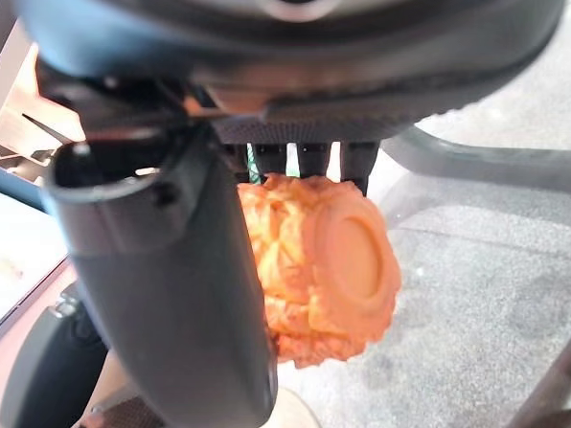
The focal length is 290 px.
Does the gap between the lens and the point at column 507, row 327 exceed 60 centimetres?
no

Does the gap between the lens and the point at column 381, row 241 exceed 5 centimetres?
yes

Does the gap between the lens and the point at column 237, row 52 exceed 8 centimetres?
no

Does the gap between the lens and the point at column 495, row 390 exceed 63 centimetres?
no

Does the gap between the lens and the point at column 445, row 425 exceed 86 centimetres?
no

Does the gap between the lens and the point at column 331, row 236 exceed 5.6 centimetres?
yes

